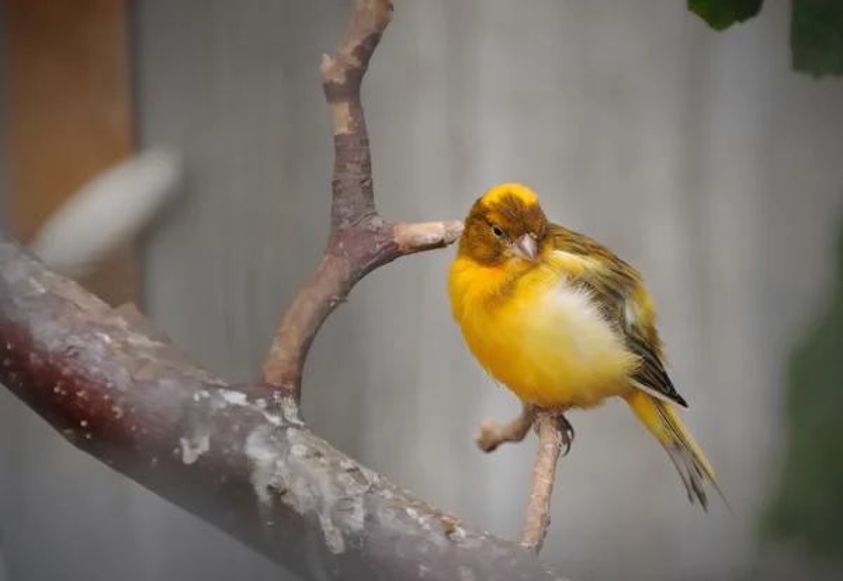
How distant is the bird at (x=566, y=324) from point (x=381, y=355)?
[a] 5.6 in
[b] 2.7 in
b
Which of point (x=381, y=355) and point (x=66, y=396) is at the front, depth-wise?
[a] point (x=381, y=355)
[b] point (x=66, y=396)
b
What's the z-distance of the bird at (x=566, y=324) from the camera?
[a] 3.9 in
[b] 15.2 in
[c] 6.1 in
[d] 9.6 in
b
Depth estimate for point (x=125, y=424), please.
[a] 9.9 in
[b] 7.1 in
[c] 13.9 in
c
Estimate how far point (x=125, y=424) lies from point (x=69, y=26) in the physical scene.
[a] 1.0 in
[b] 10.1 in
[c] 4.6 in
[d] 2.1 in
c
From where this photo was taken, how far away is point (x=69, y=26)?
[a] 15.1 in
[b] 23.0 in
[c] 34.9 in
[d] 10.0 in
a
